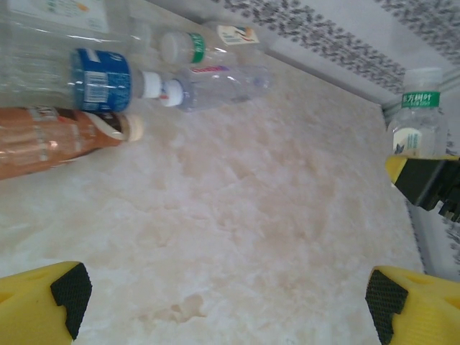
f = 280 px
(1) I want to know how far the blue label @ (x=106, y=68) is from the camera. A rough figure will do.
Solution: From where the picture was taken, the blue label @ (x=106, y=68) is about 11 in away.
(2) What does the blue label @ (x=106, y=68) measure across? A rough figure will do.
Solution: To fit around the blue label @ (x=106, y=68), the fingers should spread 2 in.
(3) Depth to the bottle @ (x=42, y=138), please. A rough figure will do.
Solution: The bottle @ (x=42, y=138) lies at roughly 9 in from the camera.
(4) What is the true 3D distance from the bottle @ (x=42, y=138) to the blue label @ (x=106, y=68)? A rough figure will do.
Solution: Going straight from the bottle @ (x=42, y=138) to the blue label @ (x=106, y=68) covers 4 in.
